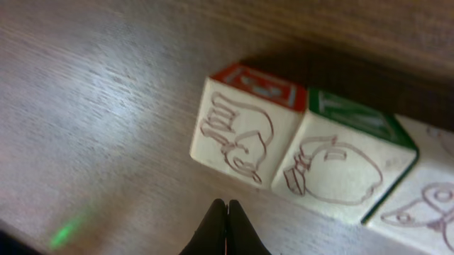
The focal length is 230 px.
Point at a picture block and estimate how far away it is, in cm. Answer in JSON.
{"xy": [350, 155], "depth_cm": 6.2}
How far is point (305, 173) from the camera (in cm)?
6.9
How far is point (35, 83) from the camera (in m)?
0.139
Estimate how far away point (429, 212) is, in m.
0.061
